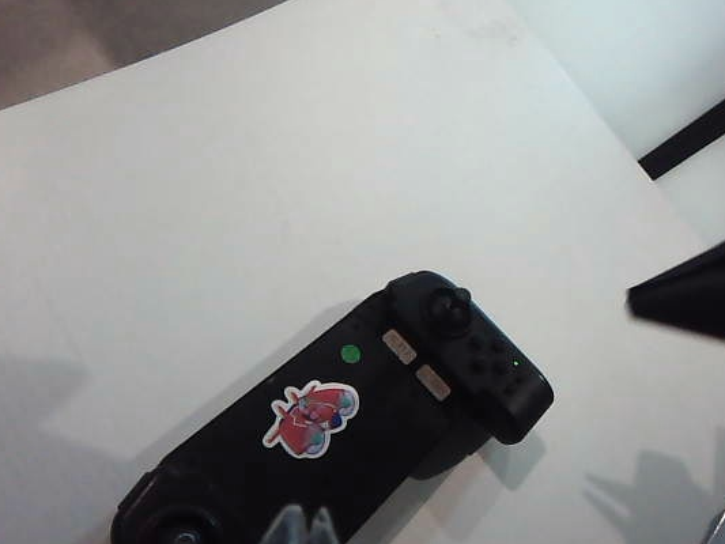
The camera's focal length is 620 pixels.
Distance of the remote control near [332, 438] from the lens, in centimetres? About 28.7 centimetres from the camera.
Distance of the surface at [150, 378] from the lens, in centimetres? About 29.5 centimetres from the camera.
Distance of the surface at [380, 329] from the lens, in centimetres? About 32.3 centimetres from the camera.
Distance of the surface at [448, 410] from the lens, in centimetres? About 31.3 centimetres from the camera.
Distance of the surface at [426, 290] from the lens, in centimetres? About 33.1 centimetres from the camera.
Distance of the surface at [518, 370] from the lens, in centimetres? About 32.2 centimetres from the camera.
